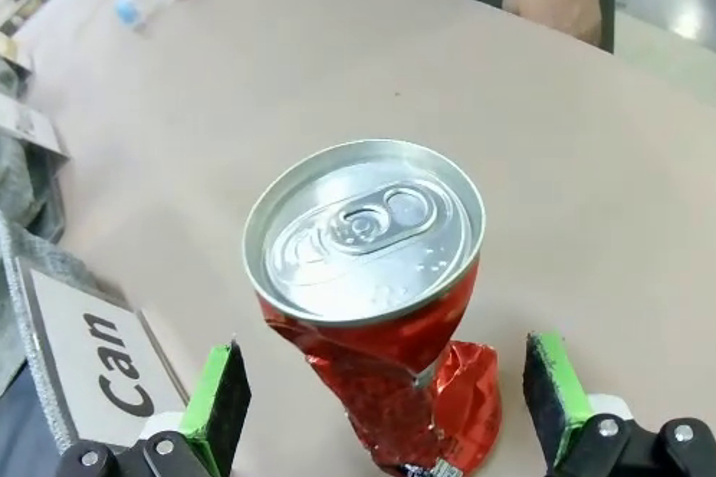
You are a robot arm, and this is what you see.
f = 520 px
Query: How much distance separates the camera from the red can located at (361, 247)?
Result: That's 10 cm.
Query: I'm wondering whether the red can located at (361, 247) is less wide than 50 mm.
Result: Yep
